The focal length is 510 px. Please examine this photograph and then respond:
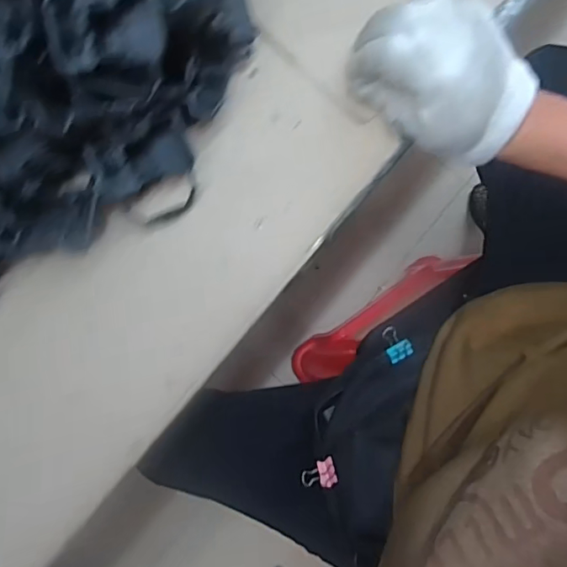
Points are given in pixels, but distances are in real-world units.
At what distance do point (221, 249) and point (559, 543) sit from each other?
0.823 feet

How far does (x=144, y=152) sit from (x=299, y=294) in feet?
2.36

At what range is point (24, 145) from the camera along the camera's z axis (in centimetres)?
30.1

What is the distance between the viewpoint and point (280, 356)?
104.4 cm

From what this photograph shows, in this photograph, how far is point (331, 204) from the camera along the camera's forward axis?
1.242ft

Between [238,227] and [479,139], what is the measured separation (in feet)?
0.61

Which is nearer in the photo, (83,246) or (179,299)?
(83,246)

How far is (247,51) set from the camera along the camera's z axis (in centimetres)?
38.4

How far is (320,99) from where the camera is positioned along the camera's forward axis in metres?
0.39

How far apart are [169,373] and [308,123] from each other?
0.21m

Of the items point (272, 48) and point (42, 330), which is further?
point (272, 48)

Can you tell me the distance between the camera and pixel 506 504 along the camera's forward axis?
0.813 feet

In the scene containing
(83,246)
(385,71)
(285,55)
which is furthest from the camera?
(285,55)

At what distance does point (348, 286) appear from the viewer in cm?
109.7

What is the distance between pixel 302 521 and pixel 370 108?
40.5 centimetres

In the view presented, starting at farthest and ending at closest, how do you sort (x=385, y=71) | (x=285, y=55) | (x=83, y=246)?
(x=285, y=55)
(x=385, y=71)
(x=83, y=246)

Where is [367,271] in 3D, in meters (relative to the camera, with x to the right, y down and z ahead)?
(0.177, -0.028, 1.106)

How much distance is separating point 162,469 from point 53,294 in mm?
266

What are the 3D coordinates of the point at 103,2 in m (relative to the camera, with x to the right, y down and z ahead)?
(-0.105, -0.164, 0.275)

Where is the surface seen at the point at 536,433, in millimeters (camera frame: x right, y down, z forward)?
(118, 70, 257)

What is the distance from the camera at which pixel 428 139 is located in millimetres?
382

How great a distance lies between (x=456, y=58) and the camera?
34.9 centimetres
